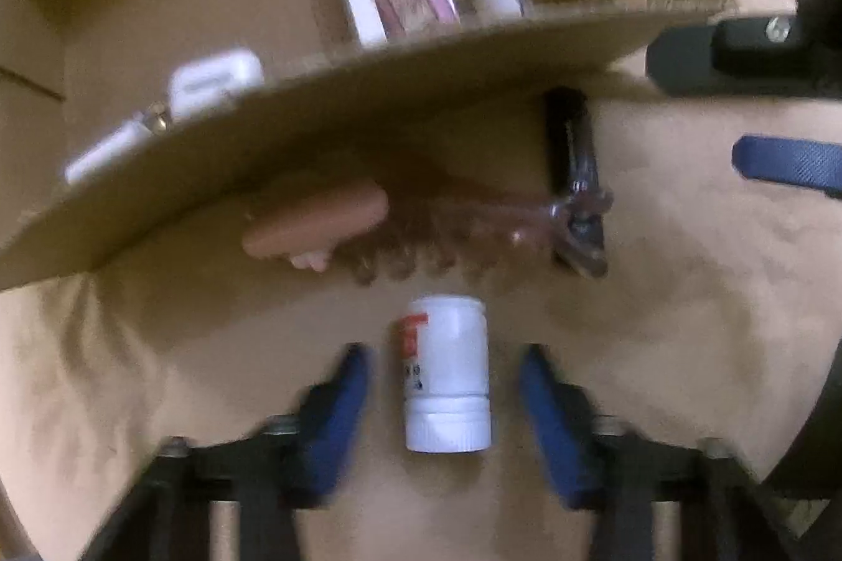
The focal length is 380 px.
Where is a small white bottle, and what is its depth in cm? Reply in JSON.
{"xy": [445, 373], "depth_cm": 10.3}
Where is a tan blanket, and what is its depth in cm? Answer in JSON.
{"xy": [698, 263], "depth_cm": 14.4}
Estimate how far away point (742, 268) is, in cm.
14.6
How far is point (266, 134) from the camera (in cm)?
8.0
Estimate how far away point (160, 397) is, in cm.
10.8
